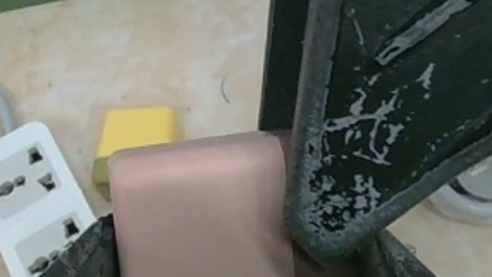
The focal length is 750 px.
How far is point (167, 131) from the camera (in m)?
0.388
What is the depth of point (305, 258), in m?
0.137
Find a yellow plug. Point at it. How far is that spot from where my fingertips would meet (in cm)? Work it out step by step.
Where the fingertips would meet: at (242, 248), depth ≈ 14.9 cm
Yellow plug: at (136, 126), depth ≈ 39.1 cm
Forward = object depth - fingertip depth = 39.1 - 14.9 = 24.2 cm
Right of the fingertips ≈ -5.6 cm
Down from the fingertips ≈ -3.2 cm
Straight-line distance = √(forward² + right² + down²) = √(24.2² + (-5.6)² + (-3.2)²) = 25.0 cm
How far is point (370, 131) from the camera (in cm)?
12.0
